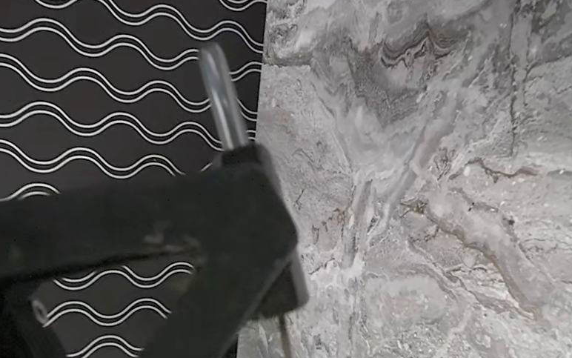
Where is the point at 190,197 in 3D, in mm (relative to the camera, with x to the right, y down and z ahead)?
(-14, 3, 78)

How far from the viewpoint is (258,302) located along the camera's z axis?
0.251 feet

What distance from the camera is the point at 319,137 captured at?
0.44 m

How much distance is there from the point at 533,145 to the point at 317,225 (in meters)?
0.22

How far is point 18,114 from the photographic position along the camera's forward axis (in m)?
0.55

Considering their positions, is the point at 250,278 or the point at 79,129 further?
the point at 79,129

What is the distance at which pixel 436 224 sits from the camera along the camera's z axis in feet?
0.96

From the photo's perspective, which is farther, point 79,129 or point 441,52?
point 79,129

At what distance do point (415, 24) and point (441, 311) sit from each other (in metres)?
0.17

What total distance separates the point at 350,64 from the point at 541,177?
203 mm

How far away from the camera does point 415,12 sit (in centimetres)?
32.7

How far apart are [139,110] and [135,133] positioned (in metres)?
0.03

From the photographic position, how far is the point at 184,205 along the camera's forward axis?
0.08 meters

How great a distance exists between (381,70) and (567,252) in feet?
0.61

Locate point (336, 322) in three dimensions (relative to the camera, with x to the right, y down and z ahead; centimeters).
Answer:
(4.1, 10.8, 39.1)

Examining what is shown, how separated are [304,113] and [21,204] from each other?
1.327 feet

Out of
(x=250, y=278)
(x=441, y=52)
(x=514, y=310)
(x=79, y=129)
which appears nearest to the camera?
(x=250, y=278)

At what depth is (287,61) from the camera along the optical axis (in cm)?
51.3

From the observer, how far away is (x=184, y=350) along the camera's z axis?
0.07 m

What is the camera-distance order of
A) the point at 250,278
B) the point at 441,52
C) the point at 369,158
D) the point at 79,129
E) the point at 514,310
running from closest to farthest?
the point at 250,278, the point at 514,310, the point at 441,52, the point at 369,158, the point at 79,129

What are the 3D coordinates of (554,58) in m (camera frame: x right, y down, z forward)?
(0.126, -0.053, 0.227)

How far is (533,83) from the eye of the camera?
23.7 centimetres

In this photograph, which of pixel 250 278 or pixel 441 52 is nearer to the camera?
pixel 250 278
